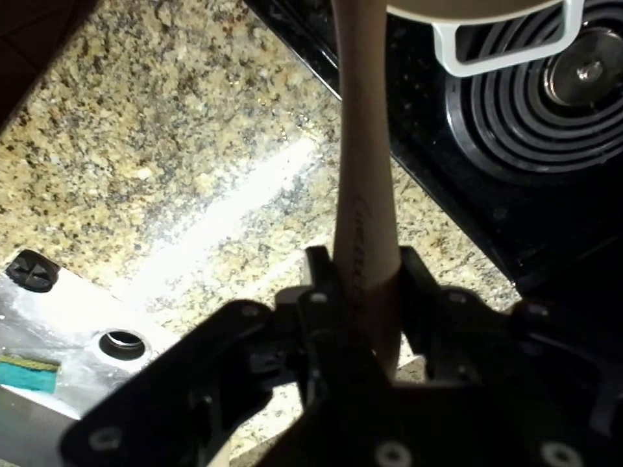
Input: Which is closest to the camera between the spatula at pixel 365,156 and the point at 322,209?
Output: the spatula at pixel 365,156
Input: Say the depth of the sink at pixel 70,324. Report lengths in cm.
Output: 85.1cm
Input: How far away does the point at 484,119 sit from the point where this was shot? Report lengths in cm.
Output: 43.5cm
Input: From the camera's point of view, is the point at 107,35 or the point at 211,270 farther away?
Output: the point at 211,270
